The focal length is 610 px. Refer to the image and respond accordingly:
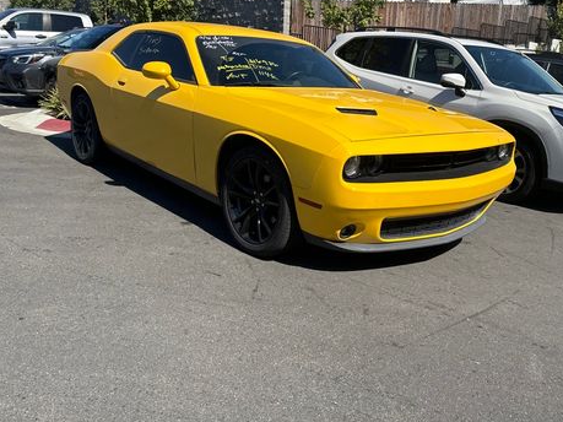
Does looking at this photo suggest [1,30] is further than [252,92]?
Yes

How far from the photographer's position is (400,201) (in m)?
3.71

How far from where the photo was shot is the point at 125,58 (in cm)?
595

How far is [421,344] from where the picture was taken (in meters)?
3.24

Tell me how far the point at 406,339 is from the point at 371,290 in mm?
633

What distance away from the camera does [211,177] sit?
456cm

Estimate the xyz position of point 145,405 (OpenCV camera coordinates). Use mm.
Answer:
(-573, 820, 2632)

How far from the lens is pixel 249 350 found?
10.2 ft

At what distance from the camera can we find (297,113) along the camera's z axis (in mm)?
4010

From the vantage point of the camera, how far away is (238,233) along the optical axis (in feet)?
14.5

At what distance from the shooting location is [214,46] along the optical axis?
5055 mm

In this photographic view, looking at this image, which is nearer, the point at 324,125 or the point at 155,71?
the point at 324,125

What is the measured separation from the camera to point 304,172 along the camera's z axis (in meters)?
3.72

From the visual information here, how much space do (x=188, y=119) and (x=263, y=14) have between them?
1450 cm

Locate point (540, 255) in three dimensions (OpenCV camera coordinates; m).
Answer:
(2.08, 0.36, 4.83)

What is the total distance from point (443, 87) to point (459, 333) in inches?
166

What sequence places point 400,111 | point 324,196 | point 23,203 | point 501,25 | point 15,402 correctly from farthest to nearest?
point 501,25 → point 23,203 → point 400,111 → point 324,196 → point 15,402

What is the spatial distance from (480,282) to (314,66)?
2460mm

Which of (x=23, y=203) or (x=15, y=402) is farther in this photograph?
(x=23, y=203)

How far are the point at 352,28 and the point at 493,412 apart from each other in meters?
11.7

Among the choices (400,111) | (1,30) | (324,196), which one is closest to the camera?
(324,196)

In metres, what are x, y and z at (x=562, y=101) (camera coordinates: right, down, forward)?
(2.97, -1.16, 6.30)

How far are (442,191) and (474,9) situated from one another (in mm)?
17944
